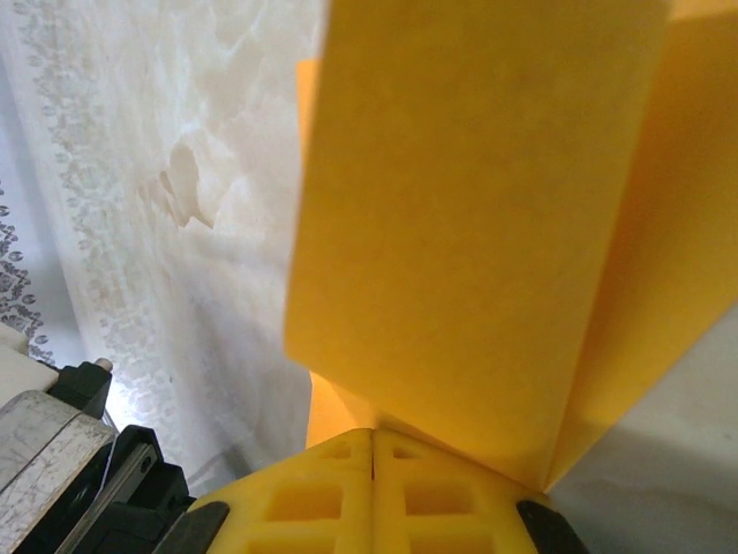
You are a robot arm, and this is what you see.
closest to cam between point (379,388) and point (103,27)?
point (379,388)
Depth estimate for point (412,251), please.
about 0.06 meters
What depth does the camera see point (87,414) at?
about 0.11 meters
